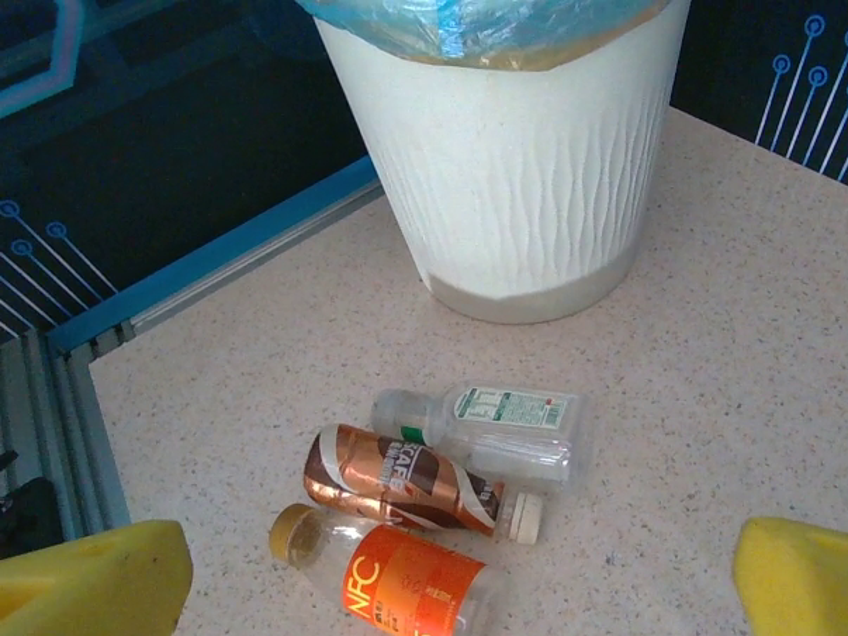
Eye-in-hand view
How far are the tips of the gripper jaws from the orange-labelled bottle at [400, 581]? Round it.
25 cm
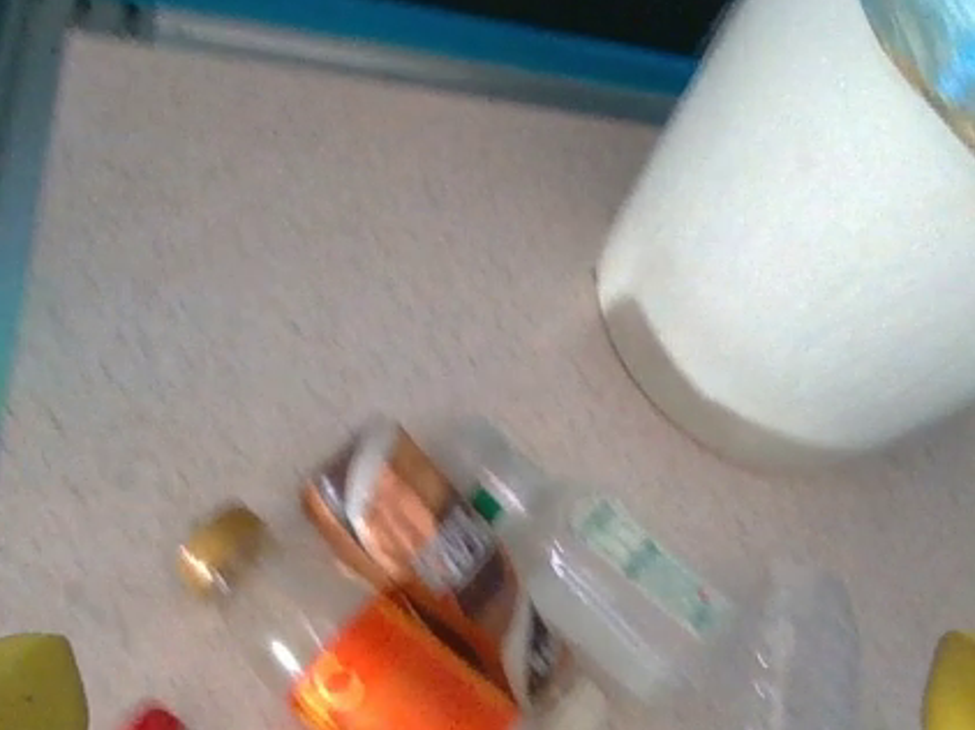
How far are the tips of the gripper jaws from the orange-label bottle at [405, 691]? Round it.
27 cm
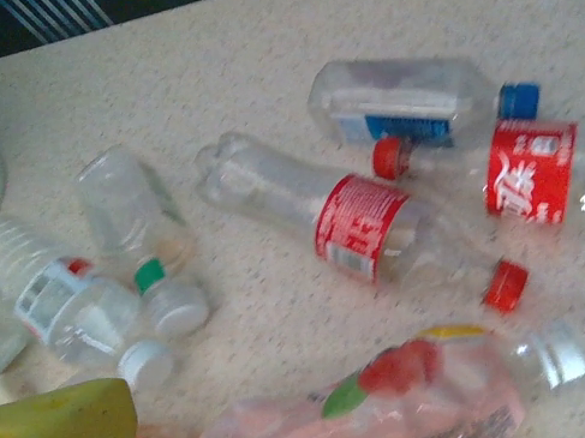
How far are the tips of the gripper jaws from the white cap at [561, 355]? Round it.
17 cm
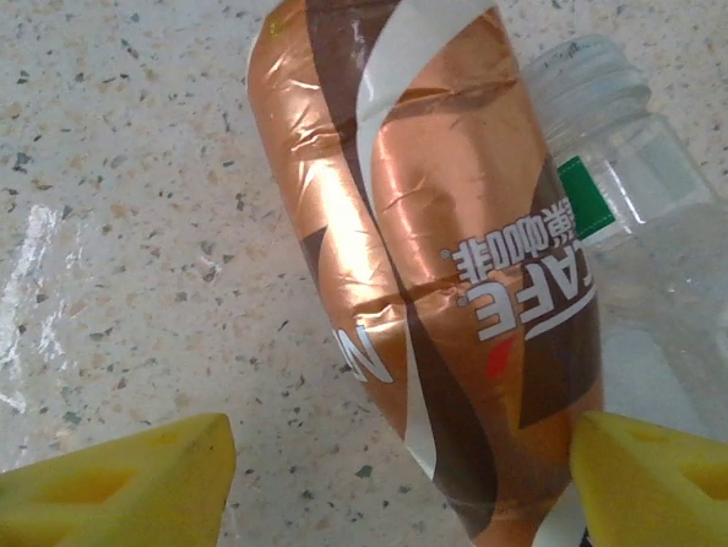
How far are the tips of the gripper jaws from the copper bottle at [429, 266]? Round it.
3 cm
